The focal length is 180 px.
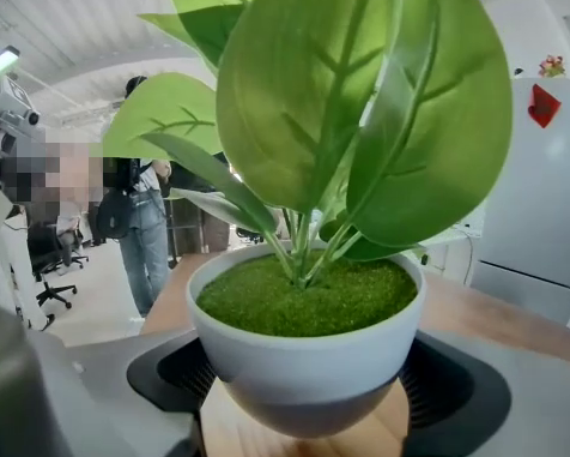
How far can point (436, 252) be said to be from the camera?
1145mm

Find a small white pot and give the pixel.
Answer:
(304, 344)

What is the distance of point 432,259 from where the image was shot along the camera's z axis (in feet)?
3.865

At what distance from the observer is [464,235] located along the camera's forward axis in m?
0.658

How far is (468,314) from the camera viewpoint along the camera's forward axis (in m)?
0.186

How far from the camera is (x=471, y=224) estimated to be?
0.931 metres
